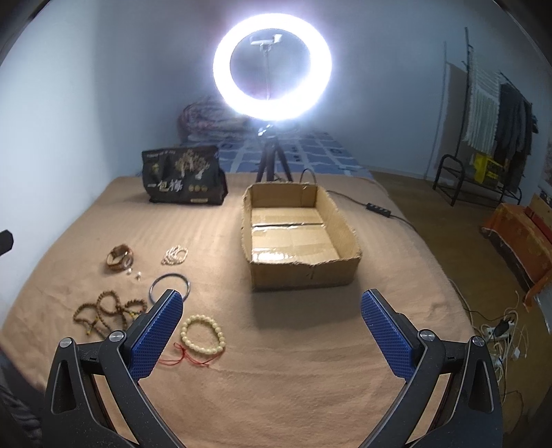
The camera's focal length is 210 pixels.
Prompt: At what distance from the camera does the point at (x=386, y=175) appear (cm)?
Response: roughly 170.6 centimetres

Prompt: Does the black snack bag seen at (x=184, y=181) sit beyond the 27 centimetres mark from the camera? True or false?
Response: true

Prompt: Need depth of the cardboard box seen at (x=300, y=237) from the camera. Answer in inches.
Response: roughly 16.2 inches

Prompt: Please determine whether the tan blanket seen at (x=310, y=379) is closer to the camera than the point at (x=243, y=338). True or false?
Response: true

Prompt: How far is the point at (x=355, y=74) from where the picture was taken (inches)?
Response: roughly 49.8 inches

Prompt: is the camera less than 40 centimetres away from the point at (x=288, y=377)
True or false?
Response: true

